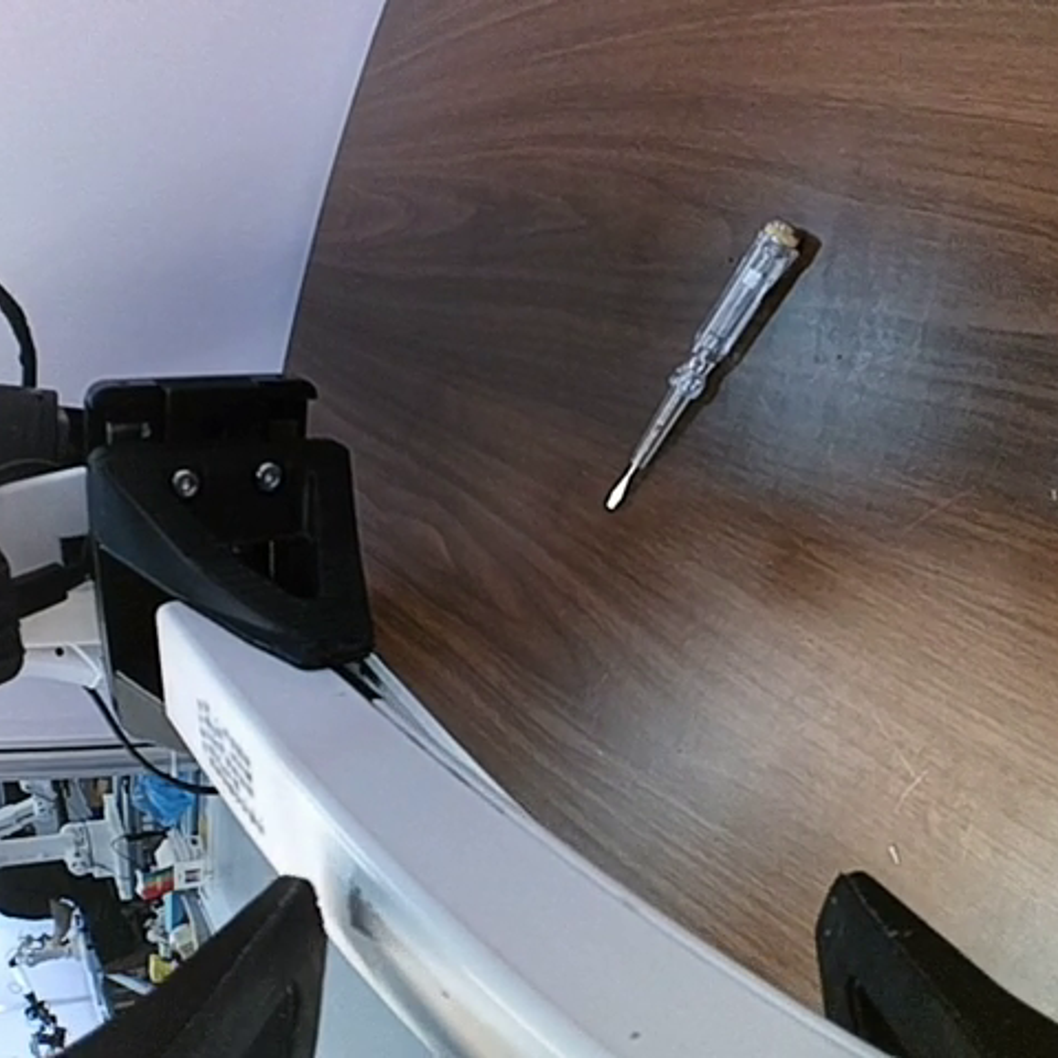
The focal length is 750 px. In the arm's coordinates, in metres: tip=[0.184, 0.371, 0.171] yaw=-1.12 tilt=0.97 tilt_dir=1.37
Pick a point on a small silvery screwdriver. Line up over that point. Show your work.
Small silvery screwdriver: at (772, 254)
Where the gripper would land: (571, 925)
Error right in the picture ≈ -0.054 m, ignoring height (the point only appears right of the landing spot because of the viewpoint)
Error up in the picture ≈ 0.163 m
Picture right, in the arm's axes = (cos(yaw), sin(yaw)) = (cos(-1.12), sin(-1.12)) = (0.436, -0.900)
Picture up, in the arm's axes = (-sin(yaw), cos(yaw)) = (0.900, 0.436)
Move = error right × picture right + error up × picture up = -0.054 × (0.436, -0.900) + 0.163 × (0.900, 0.436) = (0.123, 0.120) m
New position = tip + move = (0.184, 0.371) + (0.123, 0.120) = (0.307, 0.491) m
Length of the move = √(0.123² + 0.120²) = 0.172 m
Already lined up (within 0.02 m)? 0.172 ≥ 0.02, so no
